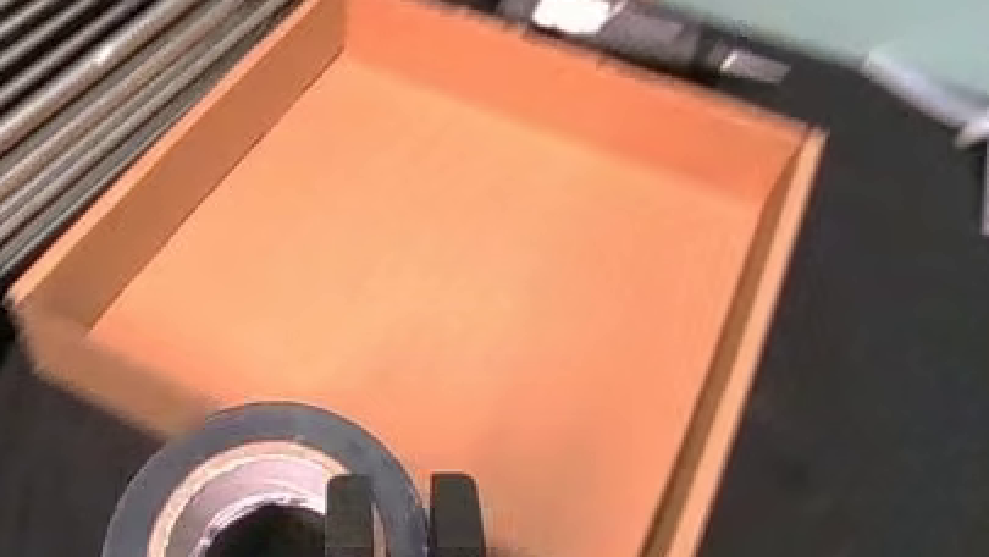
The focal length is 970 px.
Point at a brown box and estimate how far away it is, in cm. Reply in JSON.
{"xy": [467, 233], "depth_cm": 35.7}
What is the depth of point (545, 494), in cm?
28.5
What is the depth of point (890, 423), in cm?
30.7
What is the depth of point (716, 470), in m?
0.25
